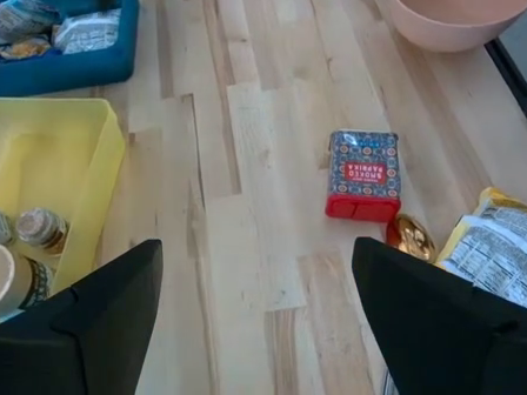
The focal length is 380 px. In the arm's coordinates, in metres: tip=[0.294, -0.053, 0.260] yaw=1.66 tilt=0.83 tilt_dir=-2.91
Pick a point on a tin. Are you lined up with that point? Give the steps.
Tin: at (360, 174)
Going straight down, the gripper lands at: (280, 339)
Error right in the image ≈ 0.085 m
Error up in the image ≈ 0.142 m
Image right, in the arm's axes = (cos(yaw), sin(yaw)) = (cos(1.66), sin(1.66)) = (-0.089, 0.996)
Image up, in the arm's axes = (-sin(yaw), cos(yaw)) = (-0.996, -0.089)
Move = error right × image right + error up × image up = 0.085 × (-0.089, 0.996) + 0.142 × (-0.996, -0.089) = (-0.149, 0.072) m
Goal = tip + move = (0.294, -0.053) + (-0.149, 0.072) = (0.145, 0.019) m
Length of the move = √((-0.149)² + 0.072²) = 0.165 m
Lined up (within 0.02 m)? 0.165 ≥ 0.02, so no
